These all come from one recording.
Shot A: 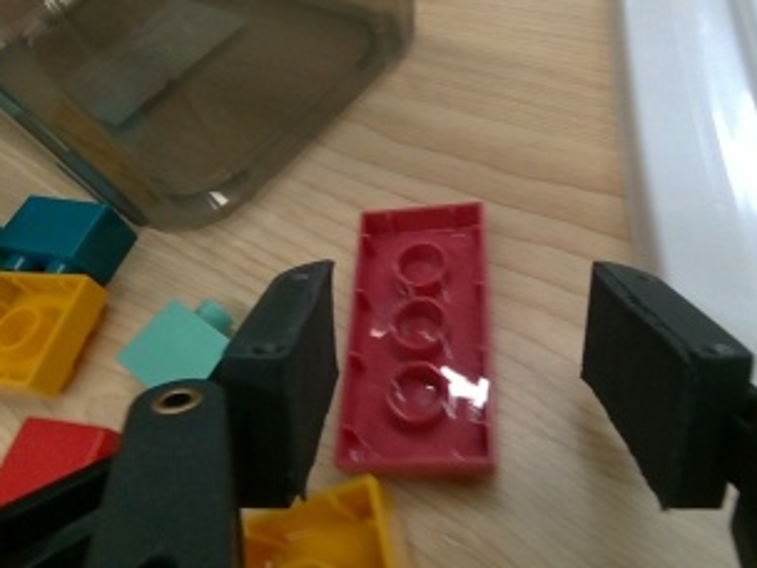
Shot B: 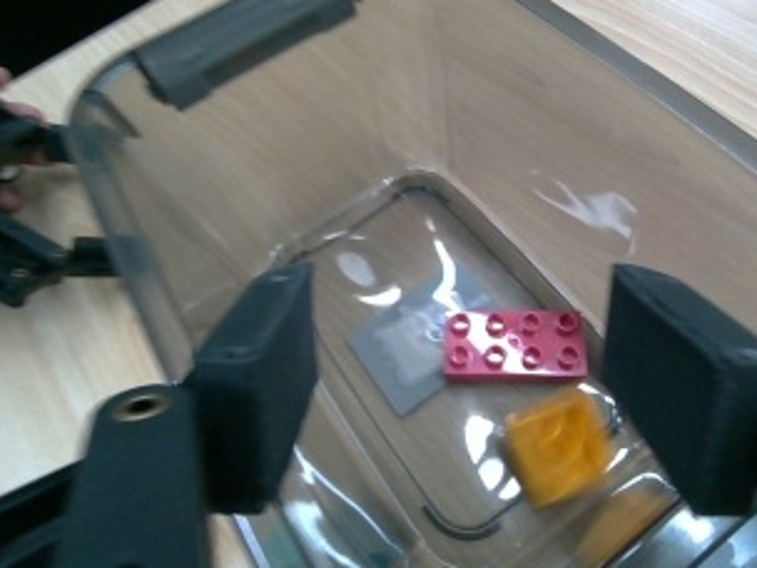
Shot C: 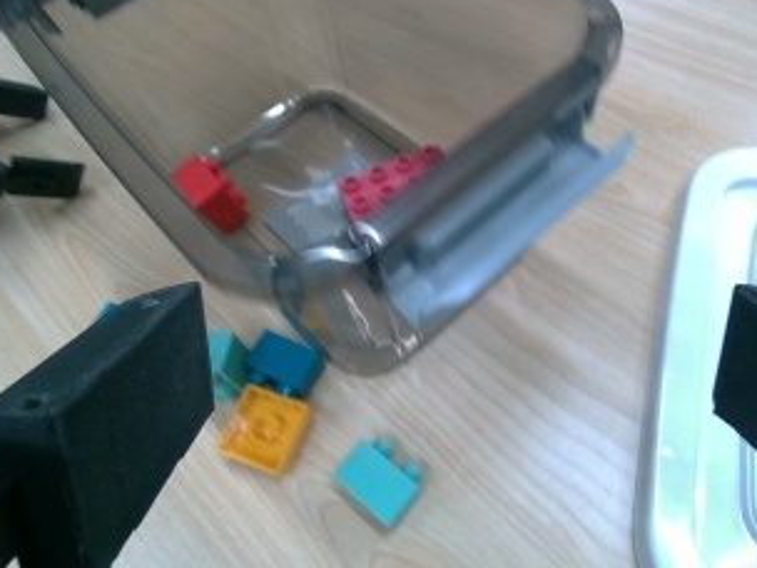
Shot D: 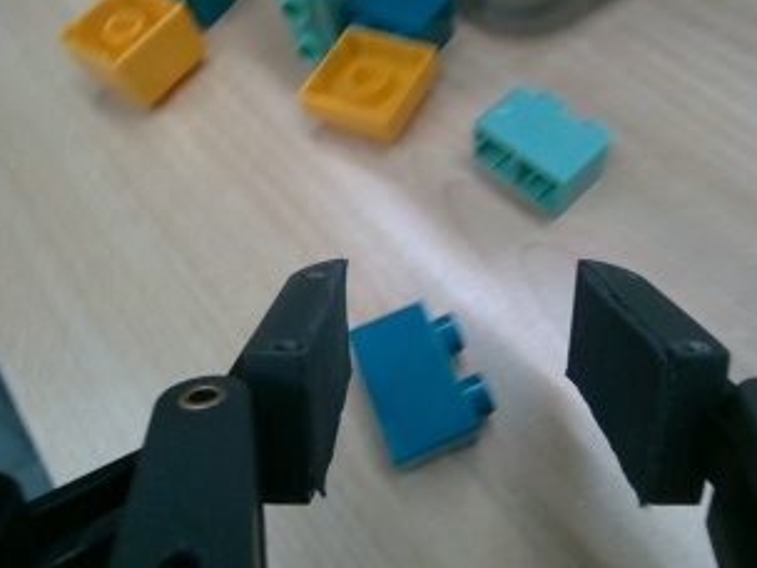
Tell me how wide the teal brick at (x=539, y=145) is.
It's about 33 mm across.
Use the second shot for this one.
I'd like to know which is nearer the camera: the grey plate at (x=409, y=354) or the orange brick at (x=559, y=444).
The orange brick is closer to the camera.
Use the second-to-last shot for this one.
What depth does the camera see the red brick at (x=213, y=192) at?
286 mm or so.
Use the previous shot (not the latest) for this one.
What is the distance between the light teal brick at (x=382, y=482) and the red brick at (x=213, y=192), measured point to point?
The distance is about 171 mm.
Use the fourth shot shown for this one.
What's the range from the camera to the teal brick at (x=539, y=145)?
Estimated at 139 mm.
